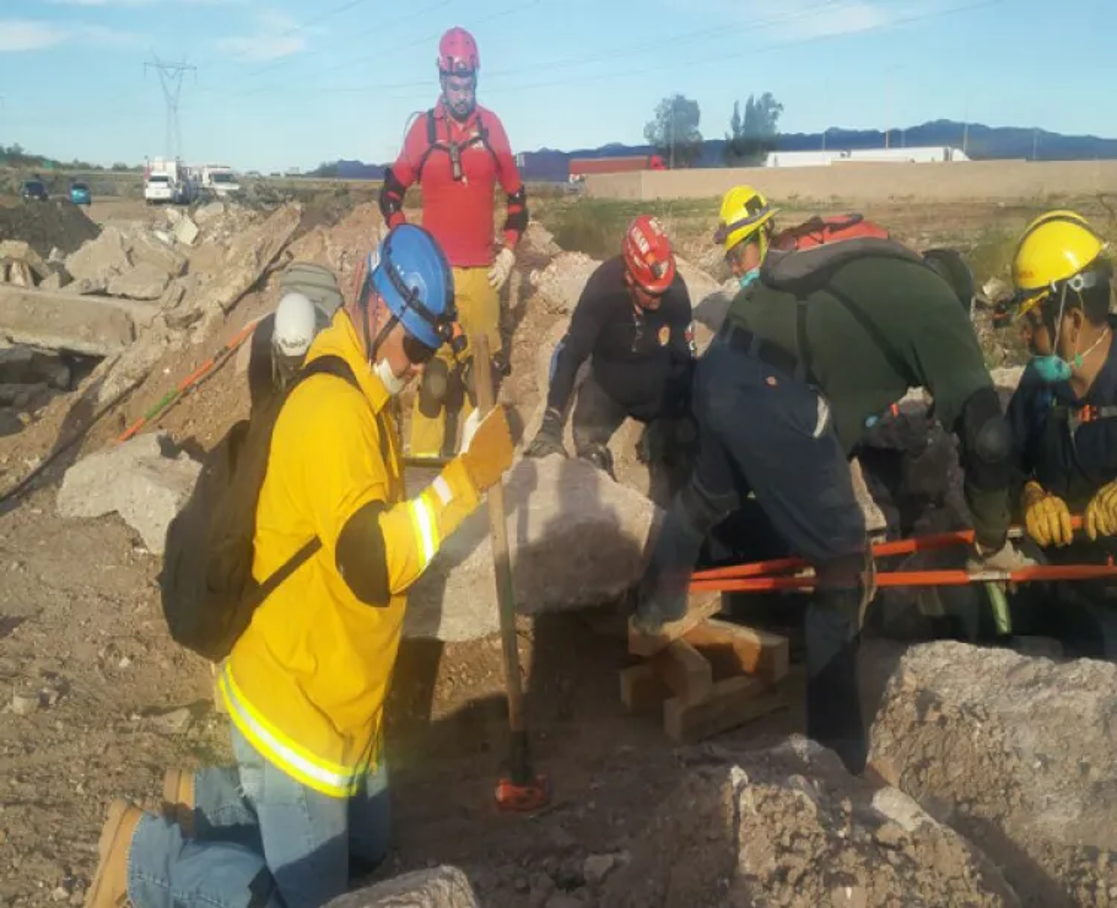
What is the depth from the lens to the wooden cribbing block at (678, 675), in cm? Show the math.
Edges: (667, 646), (705, 697)
True size across the line of sight ≈ 25.3 cm
Apparent size = √((705 − 667)² + (697 − 646)²) = 64 px
Focal length ≈ 1090 px
Depth = focal length × true size ÷ apparent size = 1090 × 25.3 ÷ 64 = 430.9 cm
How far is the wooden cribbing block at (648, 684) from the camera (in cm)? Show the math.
Edges: (619, 693), (671, 693)
True size across the line of sight ≈ 21.1 cm
Apparent size = 671 − 619 = 52 px
Depth = focal length × true size ÷ apparent size = 1090 × 21.1 ÷ 52 = 442.3 cm
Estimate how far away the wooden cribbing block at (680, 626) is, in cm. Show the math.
Edges: (627, 639), (721, 604)
True size across the line of sight ≈ 41.8 cm
Apparent size = √((721 − 627)² + (639 − 604)²) = 100 px
Depth = focal length × true size ÷ apparent size = 1090 × 41.8 ÷ 100 = 455.6 cm
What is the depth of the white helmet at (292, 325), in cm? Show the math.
Edges: (294, 291), (294, 357)
True size across the line of sight ≈ 31.3 cm
Apparent size = 357 − 291 = 66 px
Depth = focal length × true size ÷ apparent size = 1090 × 31.3 ÷ 66 = 516.9 cm
